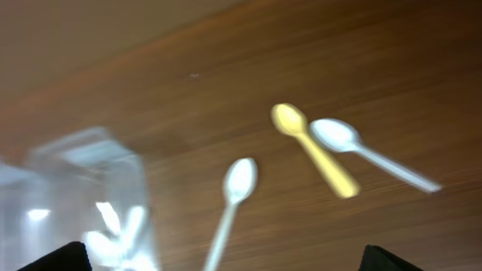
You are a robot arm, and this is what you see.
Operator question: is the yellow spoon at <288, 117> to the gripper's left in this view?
no
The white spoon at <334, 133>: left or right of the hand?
Going by the photo, right.
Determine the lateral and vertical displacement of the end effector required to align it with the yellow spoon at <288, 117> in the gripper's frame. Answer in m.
You'd move 0.094 meters right and 0.052 meters down.
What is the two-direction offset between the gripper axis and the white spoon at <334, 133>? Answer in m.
The gripper should go 0.153 meters right and 0.065 meters down.
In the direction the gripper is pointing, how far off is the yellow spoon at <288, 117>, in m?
Still 0.328 meters.
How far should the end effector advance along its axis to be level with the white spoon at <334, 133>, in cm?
That'd be 29.8 centimeters.
